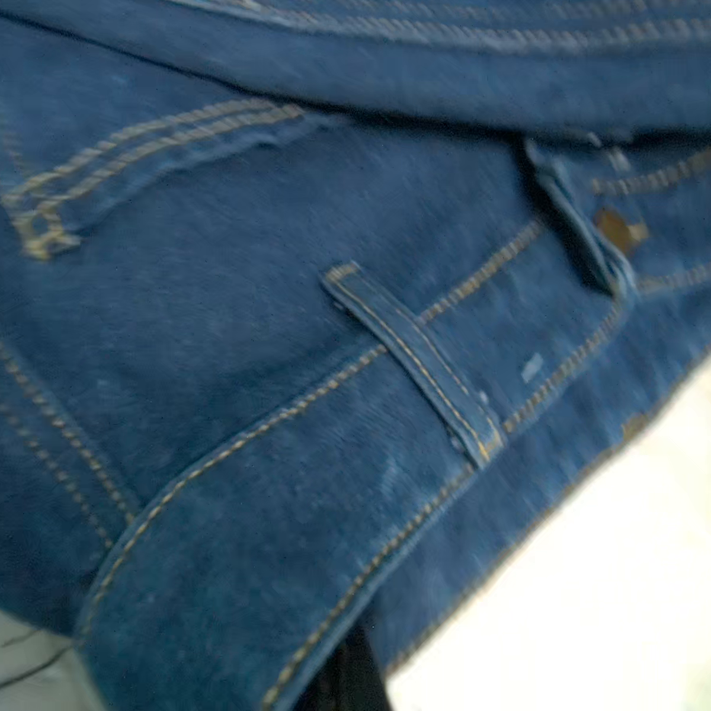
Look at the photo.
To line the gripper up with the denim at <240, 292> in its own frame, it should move 0.02 meters left and 0.06 meters up.
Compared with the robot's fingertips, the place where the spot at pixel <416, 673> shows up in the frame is lower.
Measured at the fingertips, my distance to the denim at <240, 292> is 0.08 meters.
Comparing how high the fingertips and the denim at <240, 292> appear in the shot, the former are lower.
